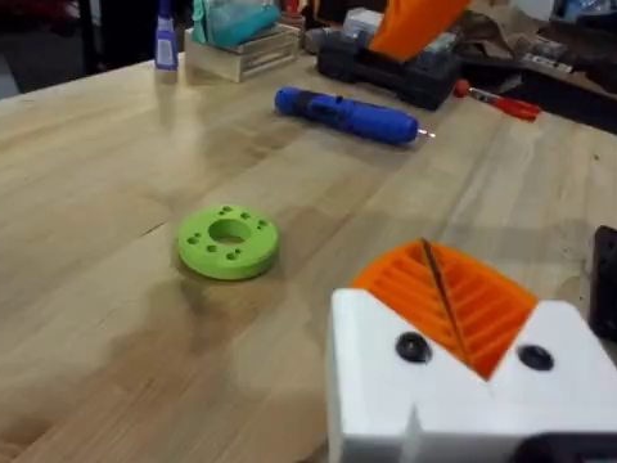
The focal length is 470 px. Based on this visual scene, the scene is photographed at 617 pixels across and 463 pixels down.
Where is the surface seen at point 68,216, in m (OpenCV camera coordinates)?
(-0.220, -0.014, 0.430)

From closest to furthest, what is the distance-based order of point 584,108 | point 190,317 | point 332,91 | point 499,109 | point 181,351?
point 181,351 < point 190,317 < point 332,91 < point 499,109 < point 584,108

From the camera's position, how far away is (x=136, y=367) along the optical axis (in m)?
0.317

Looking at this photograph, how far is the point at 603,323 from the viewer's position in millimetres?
417

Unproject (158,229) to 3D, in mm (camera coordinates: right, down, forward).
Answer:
(-139, -2, 436)

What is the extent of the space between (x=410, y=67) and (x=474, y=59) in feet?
1.149

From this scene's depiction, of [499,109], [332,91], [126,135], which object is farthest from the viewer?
[499,109]

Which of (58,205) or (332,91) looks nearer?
(58,205)

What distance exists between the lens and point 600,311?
1.401ft

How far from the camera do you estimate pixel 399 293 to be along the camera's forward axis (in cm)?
13.4

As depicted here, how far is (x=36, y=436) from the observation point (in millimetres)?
270

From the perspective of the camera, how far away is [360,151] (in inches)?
25.00

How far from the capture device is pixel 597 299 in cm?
44.4

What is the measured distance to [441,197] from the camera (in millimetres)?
572

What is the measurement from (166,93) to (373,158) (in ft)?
1.038

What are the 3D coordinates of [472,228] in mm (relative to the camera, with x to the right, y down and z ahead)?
(185, -4, 528)

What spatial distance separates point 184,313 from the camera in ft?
1.182

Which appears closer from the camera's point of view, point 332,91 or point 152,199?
point 152,199

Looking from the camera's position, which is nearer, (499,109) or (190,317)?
(190,317)

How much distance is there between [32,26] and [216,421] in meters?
3.160

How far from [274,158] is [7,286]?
321 mm

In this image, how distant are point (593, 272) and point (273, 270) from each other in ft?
1.109

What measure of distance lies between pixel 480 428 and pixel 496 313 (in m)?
0.052
